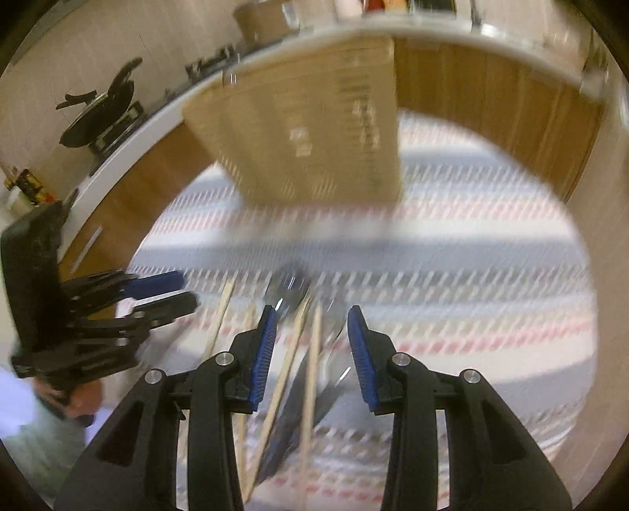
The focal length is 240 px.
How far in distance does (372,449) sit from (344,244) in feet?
0.58

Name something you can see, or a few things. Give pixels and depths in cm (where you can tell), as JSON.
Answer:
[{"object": "pan", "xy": [106, 102]}, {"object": "white counter", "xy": [133, 141], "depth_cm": 38.1}]

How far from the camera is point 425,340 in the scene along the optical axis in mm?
161

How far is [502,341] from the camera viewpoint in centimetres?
13.8

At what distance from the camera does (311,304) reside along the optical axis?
203 mm

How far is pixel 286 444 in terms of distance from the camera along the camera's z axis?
0.15 meters

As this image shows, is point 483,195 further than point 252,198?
No

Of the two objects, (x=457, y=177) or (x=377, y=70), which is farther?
(x=457, y=177)

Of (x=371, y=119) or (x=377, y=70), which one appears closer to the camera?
(x=377, y=70)

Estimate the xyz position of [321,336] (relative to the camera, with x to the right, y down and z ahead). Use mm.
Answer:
(7, 63, 187)

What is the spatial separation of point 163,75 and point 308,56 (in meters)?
1.05

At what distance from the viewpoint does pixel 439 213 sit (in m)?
0.21

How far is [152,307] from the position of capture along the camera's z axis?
0.15 meters

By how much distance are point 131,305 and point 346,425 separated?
12.73 inches

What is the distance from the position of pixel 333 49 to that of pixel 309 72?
7.4cm

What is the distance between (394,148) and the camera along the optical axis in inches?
6.82

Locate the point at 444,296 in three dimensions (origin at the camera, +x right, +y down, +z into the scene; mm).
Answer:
(104, 32, 172)

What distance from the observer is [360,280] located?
7.89 inches
